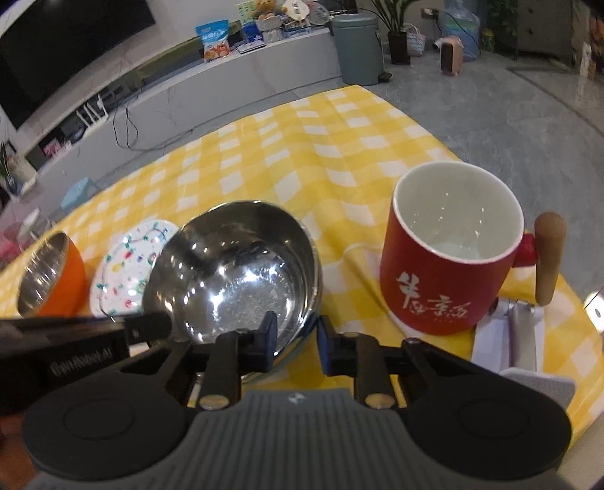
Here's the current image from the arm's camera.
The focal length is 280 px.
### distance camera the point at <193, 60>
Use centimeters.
about 131.1 centimetres

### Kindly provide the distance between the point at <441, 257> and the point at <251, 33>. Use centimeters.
about 172.8 centimetres

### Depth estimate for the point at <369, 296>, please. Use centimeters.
about 20.6 centimetres

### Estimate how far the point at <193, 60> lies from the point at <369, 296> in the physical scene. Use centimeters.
about 175.1 centimetres

